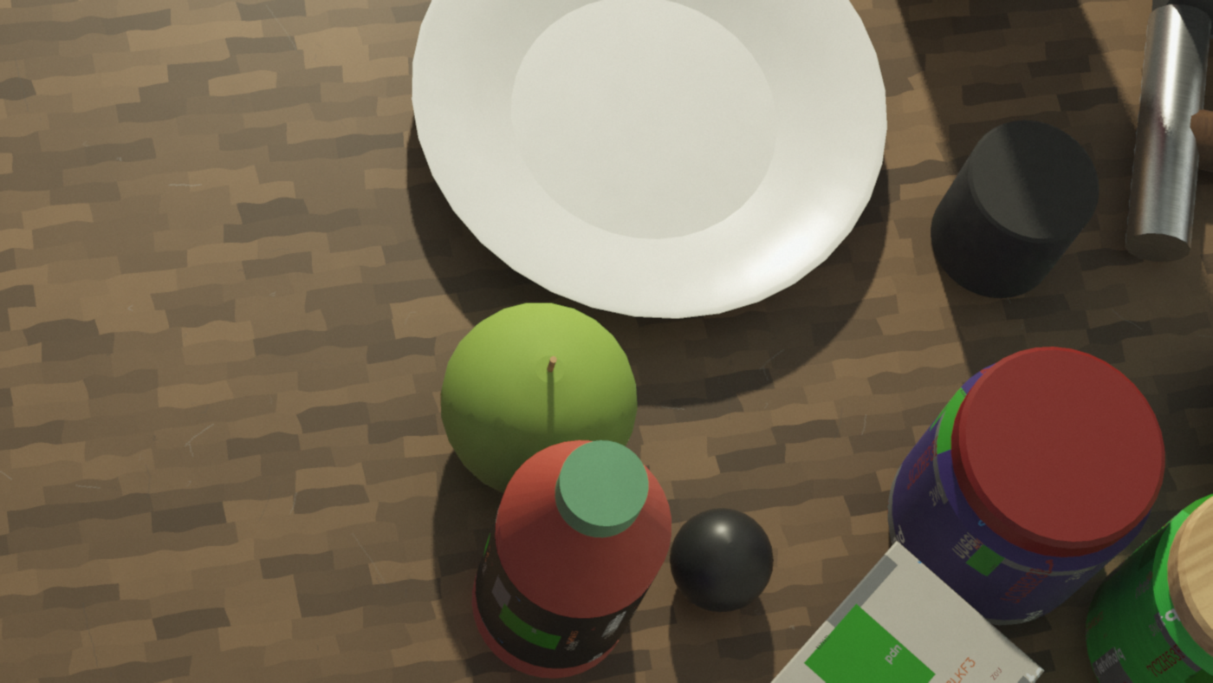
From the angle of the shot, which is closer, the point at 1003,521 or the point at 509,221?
the point at 1003,521

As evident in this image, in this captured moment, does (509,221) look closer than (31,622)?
No

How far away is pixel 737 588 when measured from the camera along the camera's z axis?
0.963 metres

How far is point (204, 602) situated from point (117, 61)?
0.231m

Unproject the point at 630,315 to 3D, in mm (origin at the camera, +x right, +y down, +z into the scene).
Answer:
(9, -10, 1009)

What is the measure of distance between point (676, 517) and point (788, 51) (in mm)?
211

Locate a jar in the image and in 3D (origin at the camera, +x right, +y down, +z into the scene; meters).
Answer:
(1029, 482), at (0.153, 0.051, 0.923)

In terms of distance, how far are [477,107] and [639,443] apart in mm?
155

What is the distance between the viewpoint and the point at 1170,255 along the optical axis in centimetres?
106.9

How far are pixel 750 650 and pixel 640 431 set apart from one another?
9.8 centimetres

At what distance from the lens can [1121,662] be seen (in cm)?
97.4

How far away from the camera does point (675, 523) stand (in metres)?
1.004

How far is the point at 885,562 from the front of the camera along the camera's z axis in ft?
3.059

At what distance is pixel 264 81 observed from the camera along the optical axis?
1.048 meters

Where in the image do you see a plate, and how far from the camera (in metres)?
[652,141], 1.059 metres

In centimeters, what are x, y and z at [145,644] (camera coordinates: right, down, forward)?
(-17.2, 11.3, 95.6)

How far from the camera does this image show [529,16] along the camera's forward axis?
106.9 cm

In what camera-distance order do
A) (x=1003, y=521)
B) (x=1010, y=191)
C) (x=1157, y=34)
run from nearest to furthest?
(x=1003, y=521)
(x=1010, y=191)
(x=1157, y=34)

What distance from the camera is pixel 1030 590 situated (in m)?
0.957
